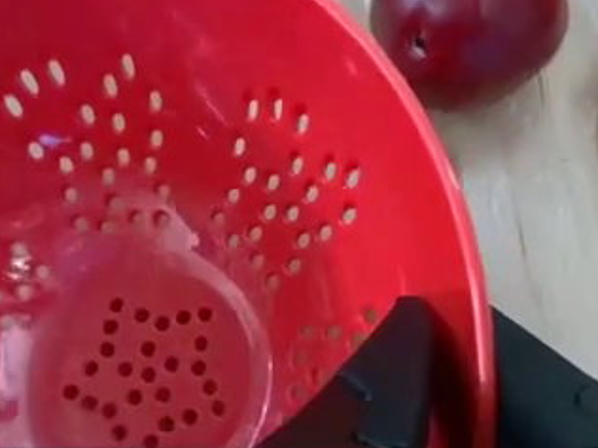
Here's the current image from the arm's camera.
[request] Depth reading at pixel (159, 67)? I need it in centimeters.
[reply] Roughly 12.6 centimeters
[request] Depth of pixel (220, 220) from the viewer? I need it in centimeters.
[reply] Roughly 14.5 centimeters
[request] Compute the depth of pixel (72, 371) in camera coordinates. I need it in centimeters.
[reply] Roughly 14.9 centimeters
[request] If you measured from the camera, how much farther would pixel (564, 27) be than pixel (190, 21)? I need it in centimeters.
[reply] Roughly 2.2 centimeters
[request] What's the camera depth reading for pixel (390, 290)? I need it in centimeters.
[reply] Roughly 11.1 centimeters
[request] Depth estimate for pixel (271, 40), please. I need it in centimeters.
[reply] Roughly 10.8 centimeters
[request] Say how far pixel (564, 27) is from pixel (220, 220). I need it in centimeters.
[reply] Roughly 9.2 centimeters
